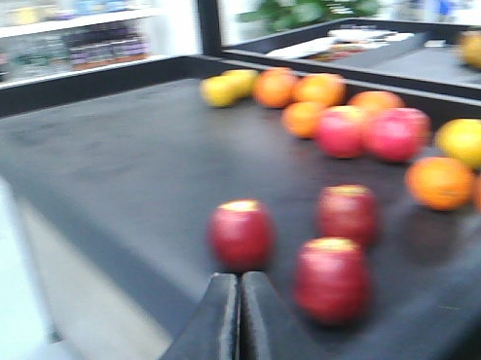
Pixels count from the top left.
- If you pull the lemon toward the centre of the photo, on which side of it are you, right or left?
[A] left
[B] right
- [A] left
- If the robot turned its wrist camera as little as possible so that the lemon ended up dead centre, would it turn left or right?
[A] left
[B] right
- [B] right
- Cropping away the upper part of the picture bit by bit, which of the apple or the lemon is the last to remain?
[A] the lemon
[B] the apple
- [B] the apple
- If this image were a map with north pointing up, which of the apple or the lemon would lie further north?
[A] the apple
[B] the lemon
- [B] the lemon
